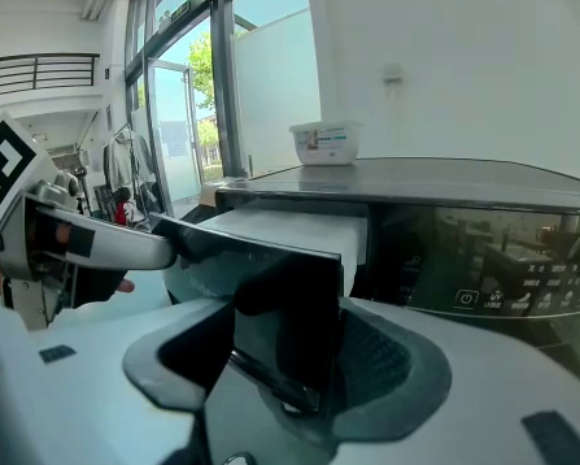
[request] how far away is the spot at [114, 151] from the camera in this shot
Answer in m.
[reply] 1.84
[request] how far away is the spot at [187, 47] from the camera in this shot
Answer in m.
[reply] 1.76
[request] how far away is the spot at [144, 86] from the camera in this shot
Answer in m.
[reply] 1.84
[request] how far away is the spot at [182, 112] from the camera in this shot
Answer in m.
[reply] 2.39
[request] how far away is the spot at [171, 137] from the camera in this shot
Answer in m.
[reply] 2.37
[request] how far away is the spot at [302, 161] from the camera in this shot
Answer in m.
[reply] 0.43
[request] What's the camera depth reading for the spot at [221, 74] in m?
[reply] 1.28
